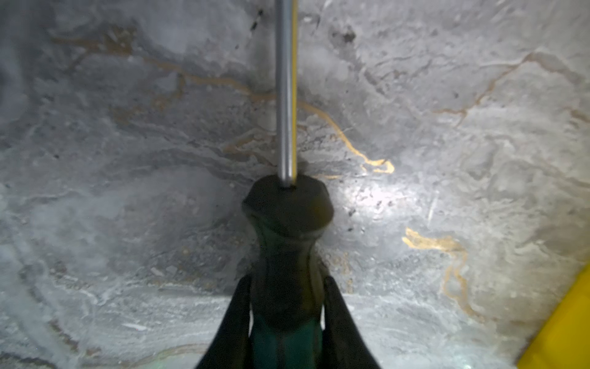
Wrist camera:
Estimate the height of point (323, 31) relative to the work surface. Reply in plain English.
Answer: Its height is 0.0 inches.
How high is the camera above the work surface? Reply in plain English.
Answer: The camera is at 2.8 inches.
